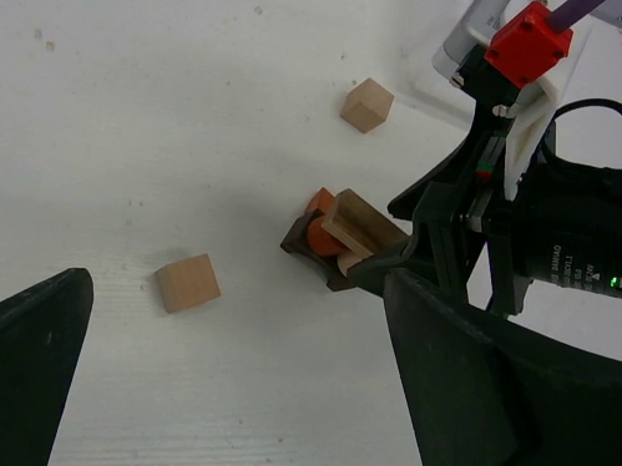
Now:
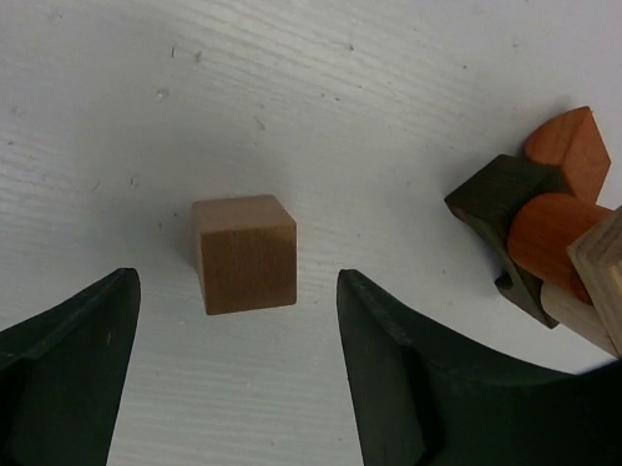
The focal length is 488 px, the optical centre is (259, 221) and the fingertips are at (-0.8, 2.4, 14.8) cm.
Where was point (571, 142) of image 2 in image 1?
[320, 200]
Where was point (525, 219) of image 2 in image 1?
[311, 230]
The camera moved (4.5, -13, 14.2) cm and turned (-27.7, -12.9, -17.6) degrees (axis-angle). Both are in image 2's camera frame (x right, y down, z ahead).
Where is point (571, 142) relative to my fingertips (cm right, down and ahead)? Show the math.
In image 1: (320, 200)
Lens distortion: small
Without the rotation = (320, 200) rotated by (27.7, 12.9, 17.6) degrees = (502, -24)
Shift in y = -24 − 142 = -166 px
Pixels from centre = -24 − 221 = -245 px
Depth = (focal length × move down − pixels from centre × move ahead) / shift = (488 × (-13) − (-245) × 14.2) / (-166) = (-6344 − (-3479)) / (-166) = -2865 / (-166) = 17.3 cm
Right of the camera ≈ 11.3 cm
Down from the camera ≈ -2.8 cm
Offset = (right, down, depth) − fingertips = (11.3, -2.8, 17.3) − (-0.8, 2.4, 14.8) = (12.1, -5.2, 2.5) cm
Is that point where the fingertips would close? no
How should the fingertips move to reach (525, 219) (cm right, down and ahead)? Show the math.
In image 1: (311, 230)
Lens distortion: small
Without the rotation = (311, 230) rotated by (27.7, 12.9, 17.6) degrees = (474, 11)
Shift in y = 11 − 219 = -208 px
Pixels from centre = 11 − 221 = -210 px
Depth = (focal length × move down − pixels from centre × move ahead) / shift = (488 × (-13) − (-210) × 14.2) / (-208) = (-6344 − (-2982)) / (-208) = -3362 / (-208) = 16.2 cm
Right of the camera = (x − centre x) × depth / focal length = (525 − 259) × 16.2 / 488 = 8.8 cm
Down from the camera = (y − centre y) × depth / focal length = (219 − 221) × 16.2 / 488 = -0.1 cm
Offset = (right, down, depth) − fingertips = (8.8, -0.1, 16.2) − (-0.8, 2.4, 14.8) = (9.6, -2.5, 1.4) cm
Is that point where the fingertips would close? no
